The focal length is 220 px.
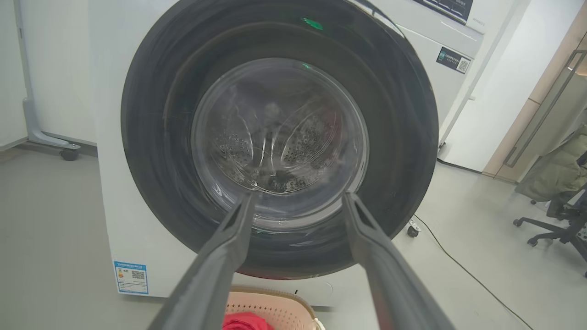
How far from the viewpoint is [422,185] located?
338 millimetres

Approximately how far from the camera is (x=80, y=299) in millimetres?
434

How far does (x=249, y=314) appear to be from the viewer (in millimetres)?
465
